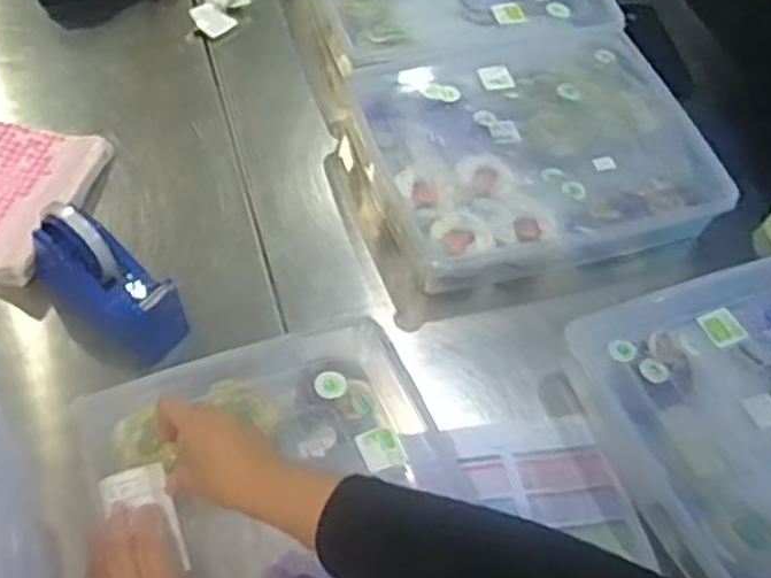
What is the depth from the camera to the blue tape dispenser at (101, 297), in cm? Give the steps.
Opposite edges: (32, 233), (174, 350)
Actual size across the line of sight ≈ 17.8 cm
Apparent size = √((174 - 32)² + (350 - 233)²) = 184 px
Focal length ≈ 810 px
Distance = focal length · actual size / apparent size = 810 · 17.8 / 184 = 78.4 cm
